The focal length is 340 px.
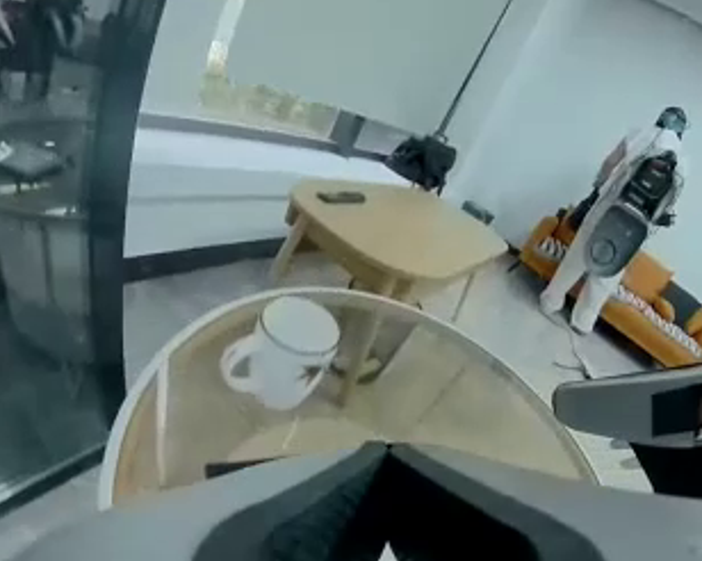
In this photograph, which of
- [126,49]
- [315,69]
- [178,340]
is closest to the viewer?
[126,49]

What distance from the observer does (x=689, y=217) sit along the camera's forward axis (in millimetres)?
2076

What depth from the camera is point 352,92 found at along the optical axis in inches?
54.62

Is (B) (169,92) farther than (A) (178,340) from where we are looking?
Yes

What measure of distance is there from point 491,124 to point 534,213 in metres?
1.121

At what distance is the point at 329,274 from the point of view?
1.559 metres

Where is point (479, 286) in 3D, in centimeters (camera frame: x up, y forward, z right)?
(-3.9, 216.7, 84.7)

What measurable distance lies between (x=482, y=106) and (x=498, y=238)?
4.059 ft

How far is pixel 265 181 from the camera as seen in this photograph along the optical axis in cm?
110.7

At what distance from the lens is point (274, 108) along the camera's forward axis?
132.3 centimetres

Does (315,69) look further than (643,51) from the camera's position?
No

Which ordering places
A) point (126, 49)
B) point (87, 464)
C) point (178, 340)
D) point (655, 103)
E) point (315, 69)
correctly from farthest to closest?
point (655, 103) > point (315, 69) > point (87, 464) > point (178, 340) > point (126, 49)

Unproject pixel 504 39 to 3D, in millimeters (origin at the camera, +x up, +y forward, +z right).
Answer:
(1564, 1816, 973)

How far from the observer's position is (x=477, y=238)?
1.180 metres

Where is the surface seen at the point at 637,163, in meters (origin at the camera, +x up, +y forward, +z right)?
(0.683, 1.552, 1.645)

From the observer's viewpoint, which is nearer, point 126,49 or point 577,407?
point 577,407

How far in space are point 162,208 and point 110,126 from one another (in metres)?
0.675

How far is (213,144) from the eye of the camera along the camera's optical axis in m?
1.079

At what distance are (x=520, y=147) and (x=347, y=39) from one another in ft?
7.342

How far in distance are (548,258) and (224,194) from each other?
7.361 feet

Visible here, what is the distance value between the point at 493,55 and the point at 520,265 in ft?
5.752

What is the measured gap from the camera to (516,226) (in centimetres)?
298.9

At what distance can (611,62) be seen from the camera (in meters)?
2.130
